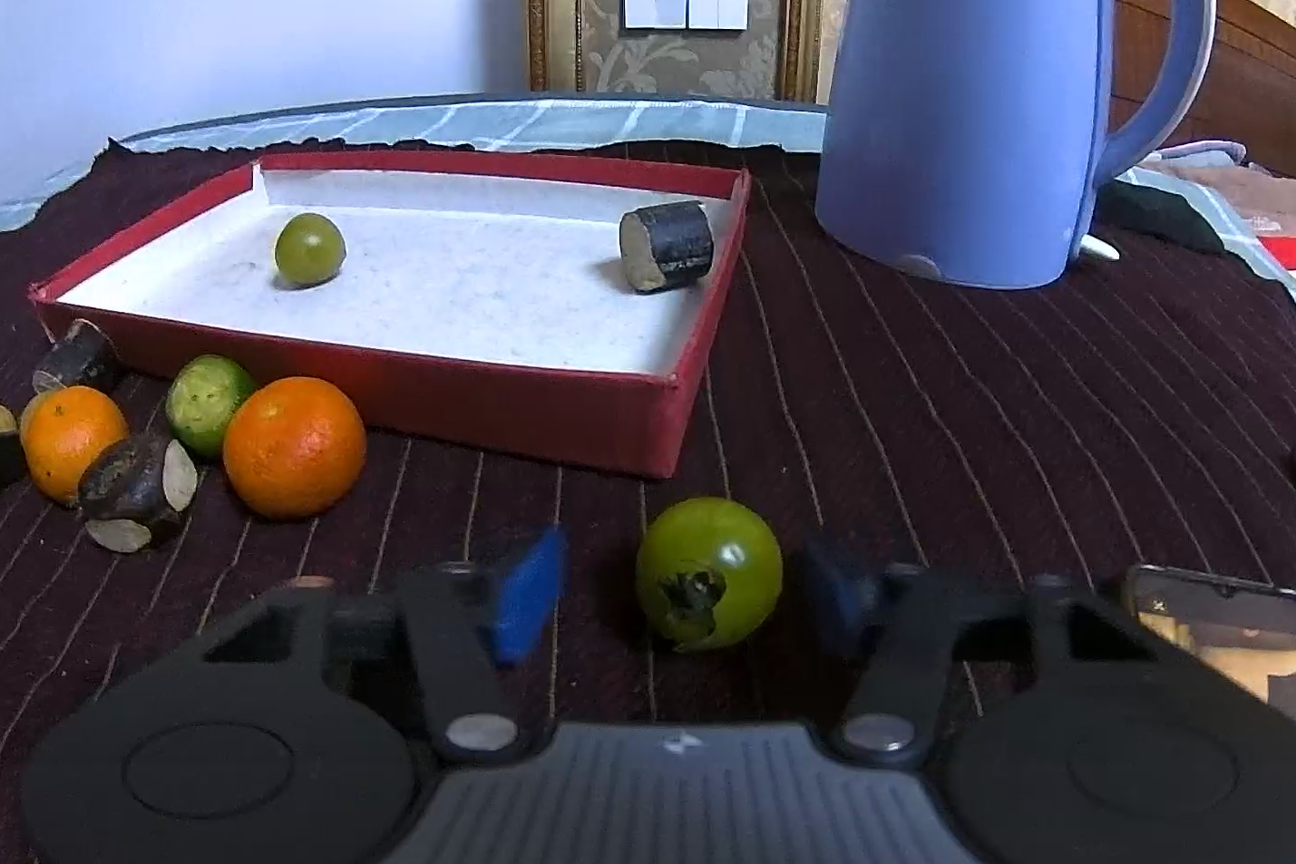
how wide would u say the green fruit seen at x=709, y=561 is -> 3.1 cm
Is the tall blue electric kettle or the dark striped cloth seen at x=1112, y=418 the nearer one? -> The dark striped cloth
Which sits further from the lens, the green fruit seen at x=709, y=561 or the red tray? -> The red tray
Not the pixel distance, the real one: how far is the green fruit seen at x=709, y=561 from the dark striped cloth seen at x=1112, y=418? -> 17.5 cm
